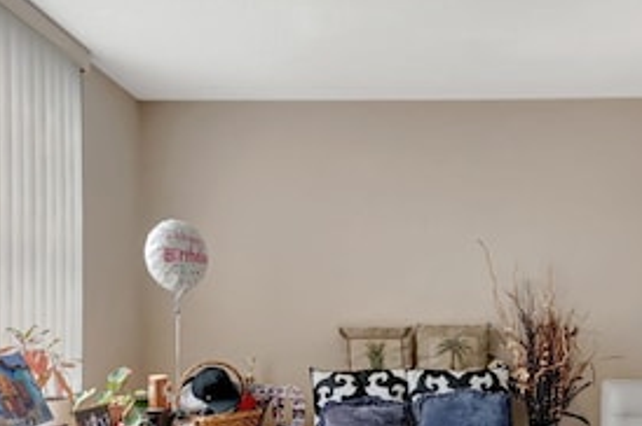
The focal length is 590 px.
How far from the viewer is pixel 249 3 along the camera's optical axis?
2575 mm

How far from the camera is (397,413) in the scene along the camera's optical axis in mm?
3007

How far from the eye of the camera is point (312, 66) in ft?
10.6

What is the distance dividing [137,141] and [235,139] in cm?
60

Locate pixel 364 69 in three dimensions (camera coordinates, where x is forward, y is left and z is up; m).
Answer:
(3.24, -0.25, 0.73)

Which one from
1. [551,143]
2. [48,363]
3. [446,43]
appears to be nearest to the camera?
[48,363]

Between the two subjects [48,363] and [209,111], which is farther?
[209,111]

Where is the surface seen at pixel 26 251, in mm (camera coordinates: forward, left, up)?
(2660, 1250, -192)

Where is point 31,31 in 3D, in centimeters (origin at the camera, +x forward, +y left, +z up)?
(279, 122, 74)

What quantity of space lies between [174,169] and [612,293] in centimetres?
282

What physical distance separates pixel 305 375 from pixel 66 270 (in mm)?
1486

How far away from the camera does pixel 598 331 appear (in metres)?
3.45

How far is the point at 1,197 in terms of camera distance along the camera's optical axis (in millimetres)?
2529

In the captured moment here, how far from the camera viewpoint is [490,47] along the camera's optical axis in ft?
9.64

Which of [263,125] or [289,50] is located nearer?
[289,50]

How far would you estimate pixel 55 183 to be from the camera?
2.93 meters

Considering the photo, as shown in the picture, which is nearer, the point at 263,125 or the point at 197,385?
the point at 197,385

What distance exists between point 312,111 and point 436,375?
1.79 m

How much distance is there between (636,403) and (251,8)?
2492mm

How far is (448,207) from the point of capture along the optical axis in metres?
3.66

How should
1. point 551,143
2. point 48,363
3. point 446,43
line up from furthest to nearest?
point 551,143, point 446,43, point 48,363

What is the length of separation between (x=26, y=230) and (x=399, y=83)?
2039 millimetres

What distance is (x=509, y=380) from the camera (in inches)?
127
